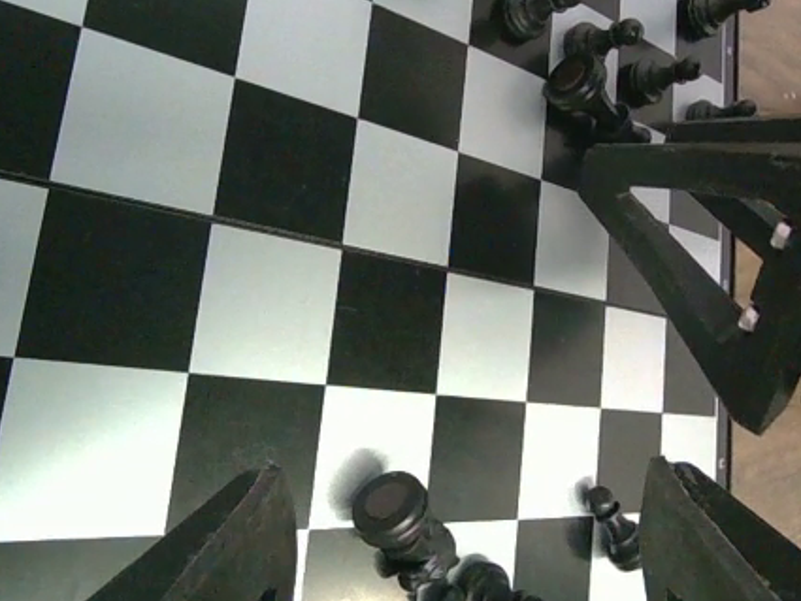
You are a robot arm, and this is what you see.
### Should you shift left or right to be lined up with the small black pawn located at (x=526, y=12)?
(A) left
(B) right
(B) right

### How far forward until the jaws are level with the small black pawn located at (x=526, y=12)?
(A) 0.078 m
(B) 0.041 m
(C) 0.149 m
(C) 0.149 m

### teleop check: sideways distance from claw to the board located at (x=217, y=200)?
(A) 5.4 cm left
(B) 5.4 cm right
(A) 5.4 cm left

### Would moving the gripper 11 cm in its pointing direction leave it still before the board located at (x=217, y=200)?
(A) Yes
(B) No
(B) No

